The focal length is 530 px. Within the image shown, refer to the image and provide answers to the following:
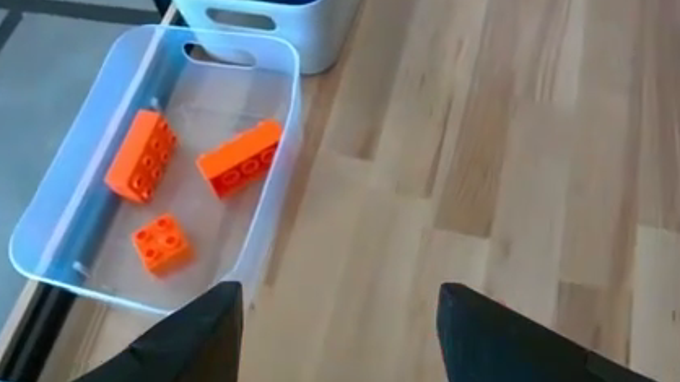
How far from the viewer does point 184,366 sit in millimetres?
66

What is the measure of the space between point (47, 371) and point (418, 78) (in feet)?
1.145

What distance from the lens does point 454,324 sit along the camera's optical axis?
0.098m

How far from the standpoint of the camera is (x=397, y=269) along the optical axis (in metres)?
0.354

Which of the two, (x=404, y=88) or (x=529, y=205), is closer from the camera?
(x=529, y=205)

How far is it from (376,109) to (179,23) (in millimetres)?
203

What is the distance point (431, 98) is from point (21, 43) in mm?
1860

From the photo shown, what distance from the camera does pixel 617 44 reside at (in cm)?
42.6

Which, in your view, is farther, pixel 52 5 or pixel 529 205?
pixel 52 5

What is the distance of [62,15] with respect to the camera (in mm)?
1835

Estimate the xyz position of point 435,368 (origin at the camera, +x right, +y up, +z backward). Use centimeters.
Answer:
(5.7, -10.8, -32.1)

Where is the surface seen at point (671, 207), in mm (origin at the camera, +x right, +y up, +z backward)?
(215, -11, -358)

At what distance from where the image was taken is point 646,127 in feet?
1.273

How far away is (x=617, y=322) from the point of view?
12.81 inches

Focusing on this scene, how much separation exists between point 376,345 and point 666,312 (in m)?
0.174

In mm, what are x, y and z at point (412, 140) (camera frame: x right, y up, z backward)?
(53, 37, -402)

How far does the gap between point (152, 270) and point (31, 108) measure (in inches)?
61.92

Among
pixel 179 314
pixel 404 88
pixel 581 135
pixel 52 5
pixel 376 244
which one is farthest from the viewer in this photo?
pixel 52 5

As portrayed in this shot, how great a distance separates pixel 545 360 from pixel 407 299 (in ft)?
0.898

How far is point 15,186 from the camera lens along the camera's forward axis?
1481mm

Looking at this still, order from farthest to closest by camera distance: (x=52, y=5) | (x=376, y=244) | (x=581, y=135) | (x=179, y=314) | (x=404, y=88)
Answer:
(x=52, y=5) > (x=404, y=88) > (x=581, y=135) > (x=376, y=244) > (x=179, y=314)

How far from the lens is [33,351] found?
1.106 ft

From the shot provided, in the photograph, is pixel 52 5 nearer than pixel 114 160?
No
